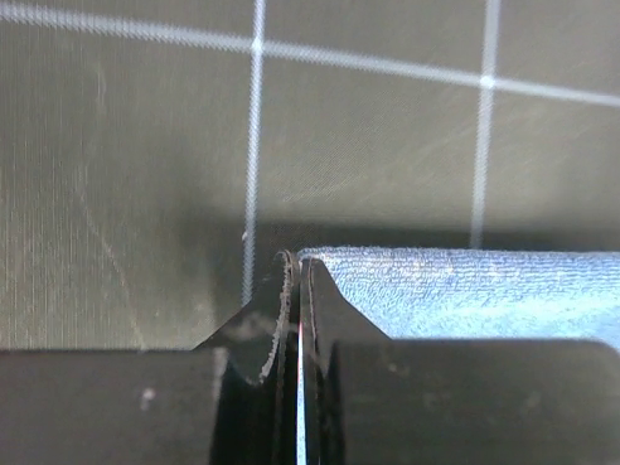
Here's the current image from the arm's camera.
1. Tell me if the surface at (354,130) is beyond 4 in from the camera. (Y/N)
Y.
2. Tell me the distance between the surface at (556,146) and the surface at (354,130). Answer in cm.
10.9 cm.
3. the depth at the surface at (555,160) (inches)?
9.2 in.
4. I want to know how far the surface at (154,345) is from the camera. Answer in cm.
17.1 cm.
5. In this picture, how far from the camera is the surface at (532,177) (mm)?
229 mm.
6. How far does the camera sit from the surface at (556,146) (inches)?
9.2 in.
